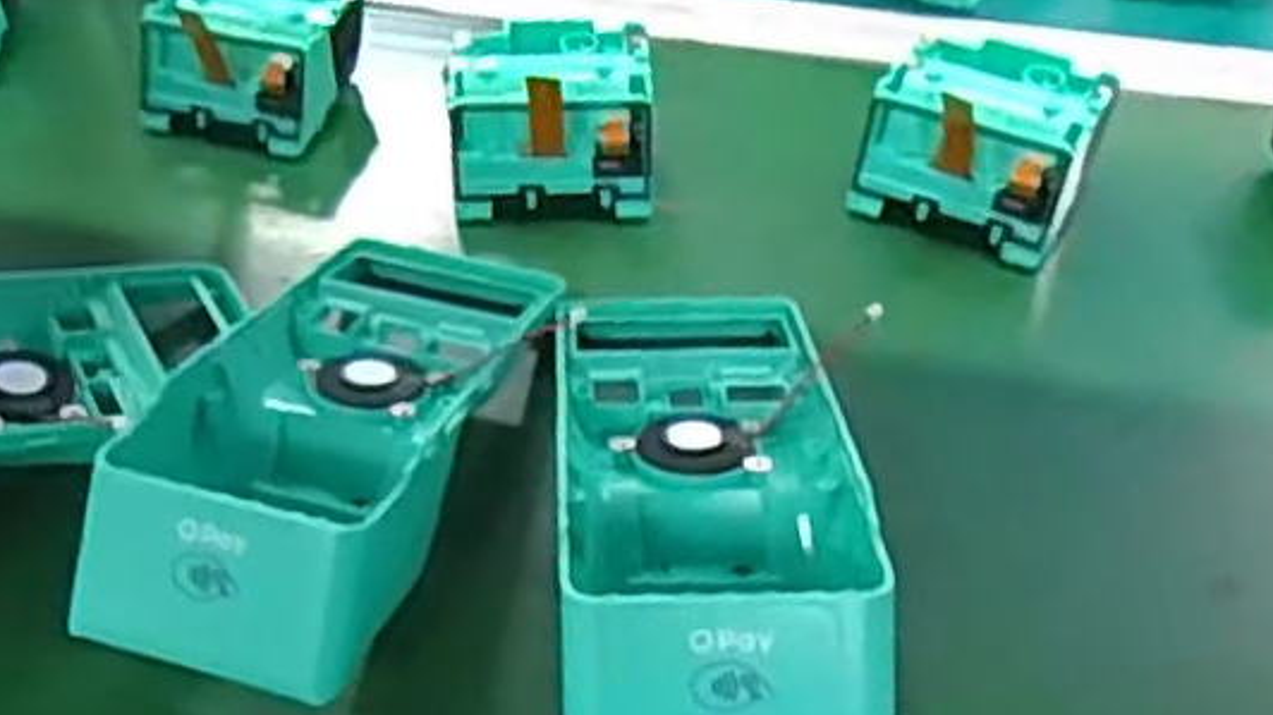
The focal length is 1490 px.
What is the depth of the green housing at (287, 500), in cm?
44.4
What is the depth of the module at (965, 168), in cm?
54.6
